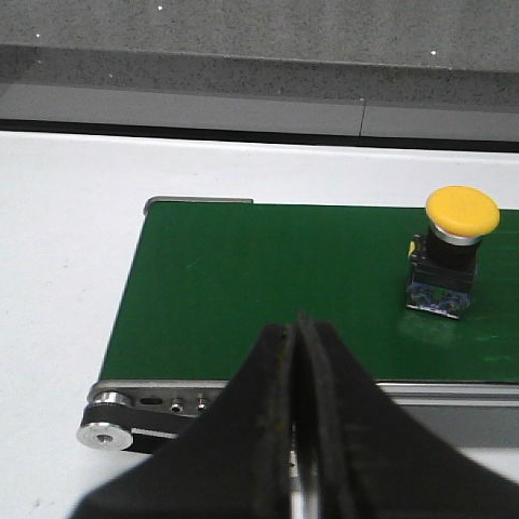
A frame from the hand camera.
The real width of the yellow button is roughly 38 millimetres.
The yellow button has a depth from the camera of 282 millimetres.
